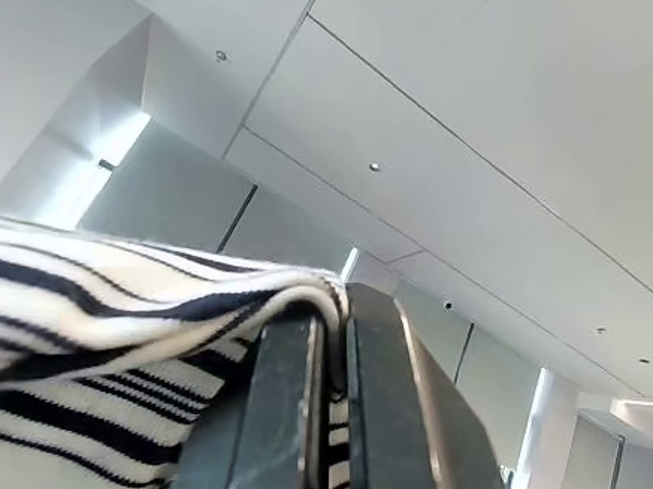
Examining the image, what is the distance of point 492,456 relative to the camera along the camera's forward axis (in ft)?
0.201

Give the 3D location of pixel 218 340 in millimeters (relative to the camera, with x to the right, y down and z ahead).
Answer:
(-18, 16, 77)

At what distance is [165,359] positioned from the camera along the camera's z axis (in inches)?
2.94

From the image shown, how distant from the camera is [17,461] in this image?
8.2 centimetres

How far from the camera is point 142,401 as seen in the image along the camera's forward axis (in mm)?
82

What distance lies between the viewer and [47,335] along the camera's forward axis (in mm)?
71

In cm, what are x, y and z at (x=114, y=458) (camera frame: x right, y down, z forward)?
(-3.9, 4.0, 8.4)

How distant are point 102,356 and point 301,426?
1.34 inches

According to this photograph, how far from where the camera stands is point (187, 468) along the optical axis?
0.060 meters

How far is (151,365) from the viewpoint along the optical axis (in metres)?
0.081

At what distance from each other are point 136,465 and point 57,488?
0.047 ft

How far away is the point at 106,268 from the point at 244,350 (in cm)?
2.8

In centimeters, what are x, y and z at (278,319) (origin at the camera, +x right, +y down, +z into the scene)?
(-0.8, 1.3, 7.8)

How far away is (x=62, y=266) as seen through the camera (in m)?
0.079

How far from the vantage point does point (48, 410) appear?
3.20 inches
